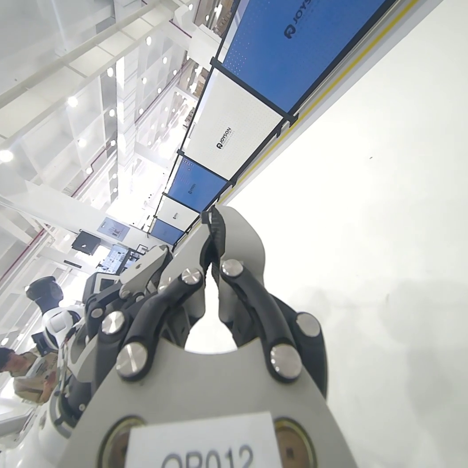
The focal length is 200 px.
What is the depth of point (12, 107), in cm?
329.0
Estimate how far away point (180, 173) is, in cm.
342.4
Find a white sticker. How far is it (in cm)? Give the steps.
Location: (200, 436)
Edges: (128, 439), (276, 439)
Span in pixels = 276 - 128 = 148 px
True span ≈ 3.5 cm
Depth = focal length · true span / span in pixels = 200 · 3.5 / 148 = 4.7 cm
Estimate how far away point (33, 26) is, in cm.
326.9
